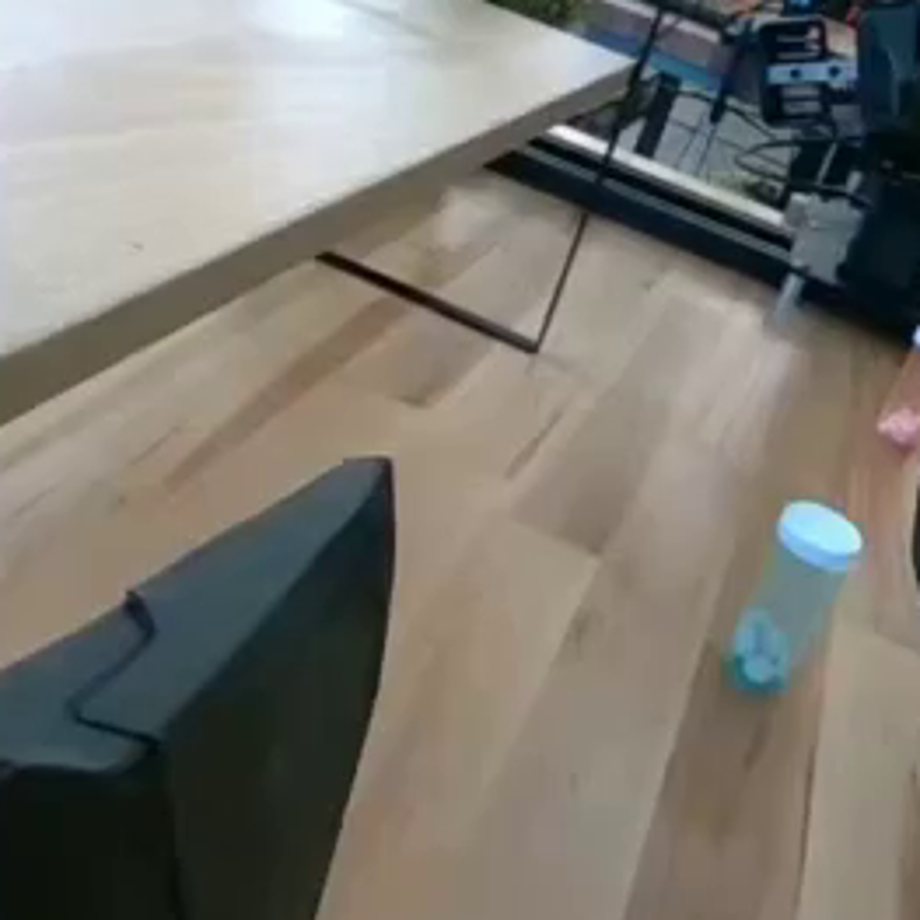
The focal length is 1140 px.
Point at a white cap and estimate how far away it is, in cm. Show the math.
Position in the image: (820, 536)
Edge pixels: (781, 517), (859, 556)
Size in the image = sqrt((859 - 781)^2 + (556 - 517)^2) = 87 px
Real size: about 2.6 cm
Distance = focal length * real size / size in the image = 1140 * 2.6 / 87 = 34.1 cm
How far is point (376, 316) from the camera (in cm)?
53.0
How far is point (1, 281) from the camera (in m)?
0.168
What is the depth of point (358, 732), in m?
0.093
